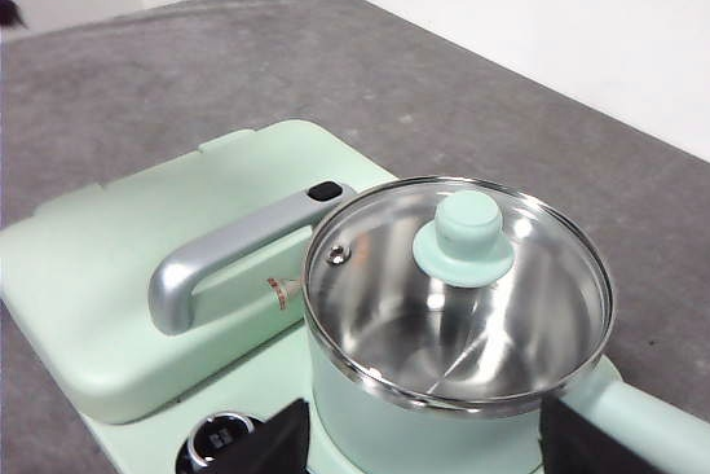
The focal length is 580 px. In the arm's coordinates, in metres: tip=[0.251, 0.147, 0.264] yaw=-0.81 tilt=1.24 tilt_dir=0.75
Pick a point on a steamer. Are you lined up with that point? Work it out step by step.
Steamer: at (426, 440)
Where the gripper would land if lowered vertically: below the picture
Error right in the picture ~ 0.007 m
Error up in the picture ~ 0.080 m
Picture right, in the arm's axes = (cos(yaw), sin(yaw)) = (cos(-0.81), sin(-0.81)) = (0.689, -0.724)
Picture up, in the arm's axes = (-sin(yaw), cos(yaw)) = (0.724, 0.689)
Move = error right * picture right + error up * picture up = 0.007 * (0.689, -0.724) + 0.080 * (0.724, 0.689) = (0.063, 0.050) m
Goal = tip + move = (0.251, 0.147) + (0.063, 0.050) = (0.314, 0.197) m
Distance to move = sqrt(0.063**2 + 0.050**2) = 0.080 m
Lined up (within 0.02 m)? 0.080 >= 0.02, so no
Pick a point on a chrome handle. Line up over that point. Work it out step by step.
Chrome handle: at (226, 255)
Where the gripper would land if lowered vertically: below the picture
Error right in the picture ~ -0.105 m
Error up in the picture ~ 0.178 m
Picture right, in the arm's axes = (cos(yaw), sin(yaw)) = (cos(-0.81), sin(-0.81)) = (0.689, -0.724)
Picture up, in the arm's axes = (-sin(yaw), cos(yaw)) = (0.724, 0.689)
Move = error right * picture right + error up * picture up = -0.105 * (0.689, -0.724) + 0.178 * (0.724, 0.689) = (0.057, 0.199) m
Goal = tip + move = (0.251, 0.147) + (0.057, 0.199) = (0.308, 0.346) m
Distance to move = sqrt(0.057**2 + 0.199**2) = 0.207 m
Lined up before moving (within 0.02 m)? 0.207 >= 0.02, so no
